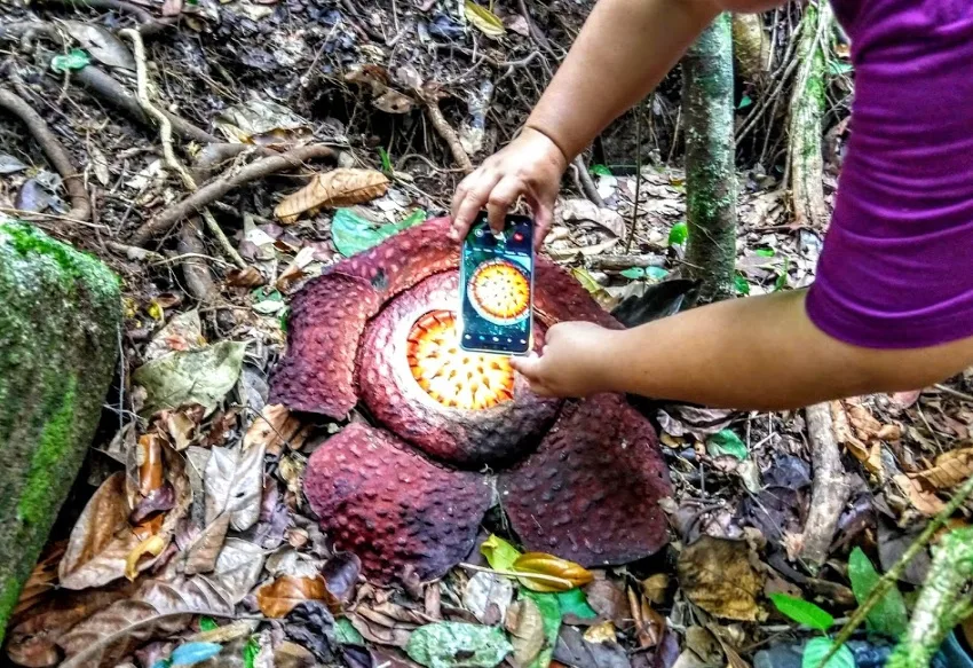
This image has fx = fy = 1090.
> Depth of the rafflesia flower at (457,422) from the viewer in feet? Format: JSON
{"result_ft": 4.7}
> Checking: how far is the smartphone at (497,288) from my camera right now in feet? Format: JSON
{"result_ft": 4.5}
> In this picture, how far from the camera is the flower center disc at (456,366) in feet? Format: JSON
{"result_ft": 4.8}
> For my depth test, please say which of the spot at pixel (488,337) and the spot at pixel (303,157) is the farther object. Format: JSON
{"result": "spot at pixel (303,157)"}
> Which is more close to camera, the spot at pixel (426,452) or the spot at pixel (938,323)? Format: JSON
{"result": "spot at pixel (938,323)"}
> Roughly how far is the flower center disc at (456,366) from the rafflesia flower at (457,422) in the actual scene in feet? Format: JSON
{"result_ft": 0.3}
